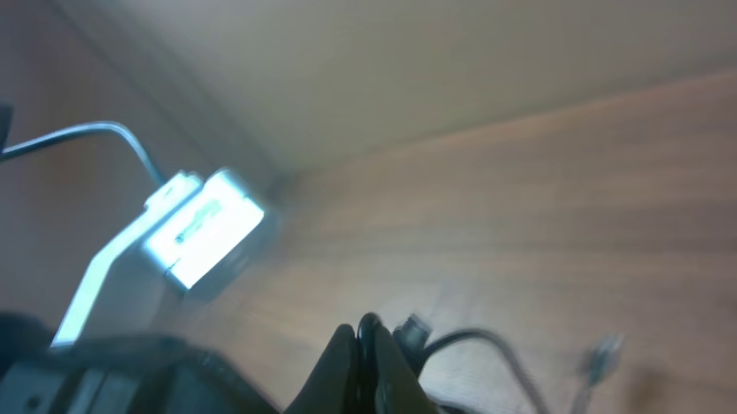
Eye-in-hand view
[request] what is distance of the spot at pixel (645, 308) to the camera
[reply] 266 mm
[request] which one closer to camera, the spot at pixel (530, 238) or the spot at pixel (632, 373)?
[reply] the spot at pixel (632, 373)
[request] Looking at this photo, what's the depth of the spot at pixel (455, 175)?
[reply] 526 mm
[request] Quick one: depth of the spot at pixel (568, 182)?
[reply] 393 mm
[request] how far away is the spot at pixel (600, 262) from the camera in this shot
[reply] 311 mm
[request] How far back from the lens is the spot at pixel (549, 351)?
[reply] 284 mm
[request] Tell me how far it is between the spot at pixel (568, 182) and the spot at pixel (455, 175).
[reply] 160 mm
